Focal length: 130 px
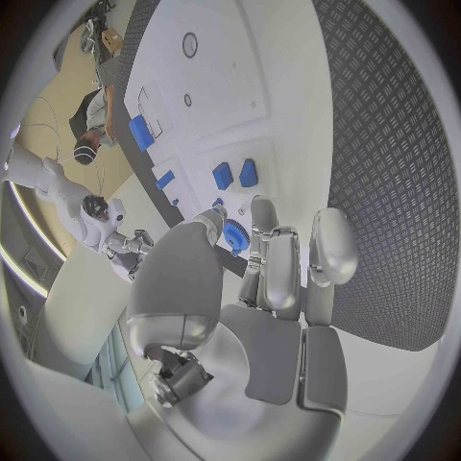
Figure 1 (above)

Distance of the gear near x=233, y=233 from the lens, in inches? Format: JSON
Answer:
{"answer_in": 9.1}
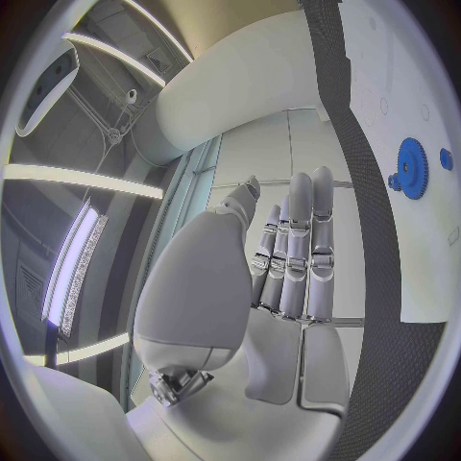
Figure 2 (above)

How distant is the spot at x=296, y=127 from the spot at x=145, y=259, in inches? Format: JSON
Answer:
{"answer_in": 77.5}
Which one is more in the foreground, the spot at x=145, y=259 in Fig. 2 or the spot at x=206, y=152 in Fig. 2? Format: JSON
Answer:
{"answer": "spot at x=145, y=259 in Fig. 2"}
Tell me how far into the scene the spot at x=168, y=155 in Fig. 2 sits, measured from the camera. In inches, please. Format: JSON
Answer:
{"answer_in": 64.9}
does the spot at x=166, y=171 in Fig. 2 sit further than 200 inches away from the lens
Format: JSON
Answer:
{"answer": false}
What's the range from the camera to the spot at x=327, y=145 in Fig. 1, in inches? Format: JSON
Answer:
{"answer_in": 3.1}
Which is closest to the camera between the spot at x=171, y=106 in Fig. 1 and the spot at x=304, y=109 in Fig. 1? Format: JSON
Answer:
{"answer": "spot at x=304, y=109 in Fig. 1"}
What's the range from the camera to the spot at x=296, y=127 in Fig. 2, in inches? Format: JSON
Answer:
{"answer_in": 45.4}
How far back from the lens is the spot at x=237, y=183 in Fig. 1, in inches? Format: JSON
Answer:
{"answer_in": 6.1}
